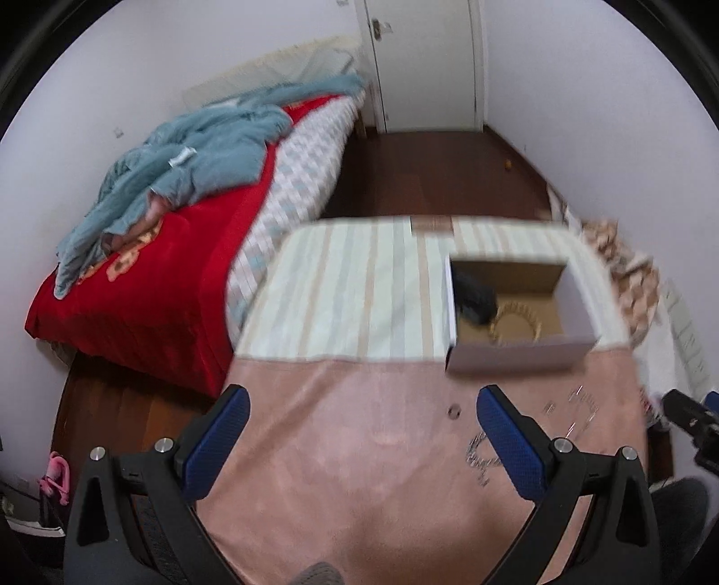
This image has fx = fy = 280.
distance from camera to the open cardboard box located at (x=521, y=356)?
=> Around 0.259 m.
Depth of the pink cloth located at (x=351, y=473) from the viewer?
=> That's 0.251 m.
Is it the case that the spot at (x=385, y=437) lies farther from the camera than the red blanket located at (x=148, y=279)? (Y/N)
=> N
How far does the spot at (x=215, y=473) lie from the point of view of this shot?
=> That's 0.070 m.
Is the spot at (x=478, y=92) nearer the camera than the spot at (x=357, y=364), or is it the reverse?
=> The spot at (x=357, y=364) is closest.
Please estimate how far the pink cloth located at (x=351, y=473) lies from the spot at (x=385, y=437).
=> It comes to 0.054 m.
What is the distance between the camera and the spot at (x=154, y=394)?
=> 0.822 m or so.
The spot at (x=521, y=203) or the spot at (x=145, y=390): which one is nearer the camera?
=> The spot at (x=145, y=390) is in front.
